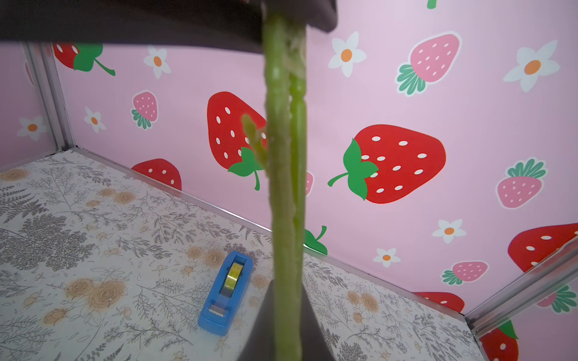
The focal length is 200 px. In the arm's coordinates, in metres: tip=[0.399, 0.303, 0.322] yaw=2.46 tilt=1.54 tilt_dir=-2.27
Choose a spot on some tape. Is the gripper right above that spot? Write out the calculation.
Tape: at (226, 297)
Where the gripper would land: below the image
Offset right in the image ~ -0.029 m
Offset up in the image ~ 0.155 m
Image right, in the arm's axes = (cos(yaw), sin(yaw)) = (cos(2.46), sin(2.46)) = (-0.777, 0.630)
Image up, in the arm's axes = (-sin(yaw), cos(yaw)) = (-0.630, -0.777)
Move = offset right * image right + offset up * image up = -0.029 * (-0.777, 0.630) + 0.155 * (-0.630, -0.777) = (-0.075, -0.139) m
Target = tip + move = (0.399, 0.303) + (-0.075, -0.139) = (0.324, 0.164) m
Length of the move = sqrt((-0.075)**2 + (-0.139)**2) = 0.158 m
Lined up (within 0.02 m)? 0.158 >= 0.02, so no
